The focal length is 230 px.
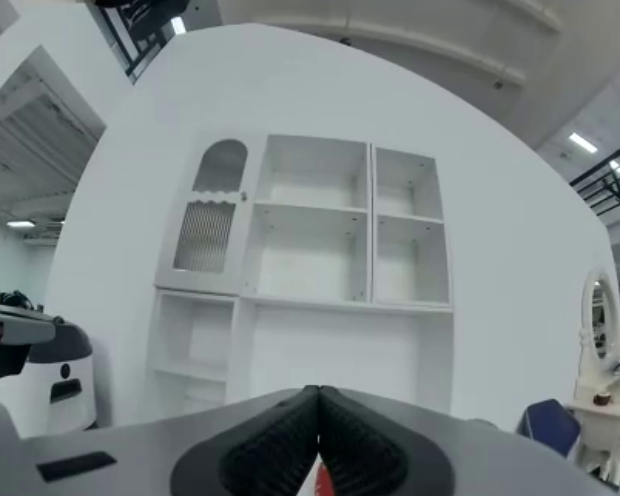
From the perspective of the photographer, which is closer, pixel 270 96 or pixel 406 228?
pixel 406 228

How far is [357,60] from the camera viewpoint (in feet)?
4.885

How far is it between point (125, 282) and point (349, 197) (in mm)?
1122

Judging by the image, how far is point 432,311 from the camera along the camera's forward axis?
0.689 meters

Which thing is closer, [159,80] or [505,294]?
[505,294]

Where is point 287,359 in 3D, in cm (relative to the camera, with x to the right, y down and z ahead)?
(-9.1, 44.2, 86.0)

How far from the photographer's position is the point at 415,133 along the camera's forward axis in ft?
4.094

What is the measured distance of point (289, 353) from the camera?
868 millimetres

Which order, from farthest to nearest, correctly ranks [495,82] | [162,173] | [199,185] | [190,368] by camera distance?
[495,82], [162,173], [199,185], [190,368]

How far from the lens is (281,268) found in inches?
37.99

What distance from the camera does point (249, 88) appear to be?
52.16 inches

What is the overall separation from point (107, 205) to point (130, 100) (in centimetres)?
90.9

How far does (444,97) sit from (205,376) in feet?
6.941

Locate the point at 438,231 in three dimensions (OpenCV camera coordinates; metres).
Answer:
(0.484, -0.068, 0.813)

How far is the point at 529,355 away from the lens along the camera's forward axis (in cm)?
85.1

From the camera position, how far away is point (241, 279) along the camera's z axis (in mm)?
699

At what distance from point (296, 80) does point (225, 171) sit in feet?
3.268

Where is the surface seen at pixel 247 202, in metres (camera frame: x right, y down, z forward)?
(-0.210, -0.154, 0.772)

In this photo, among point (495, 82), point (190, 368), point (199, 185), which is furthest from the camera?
point (495, 82)

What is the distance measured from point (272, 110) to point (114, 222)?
1048 millimetres

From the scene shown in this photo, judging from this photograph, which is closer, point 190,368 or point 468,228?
point 190,368

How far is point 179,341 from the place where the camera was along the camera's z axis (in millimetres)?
784

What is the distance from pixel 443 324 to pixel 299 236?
67.0cm
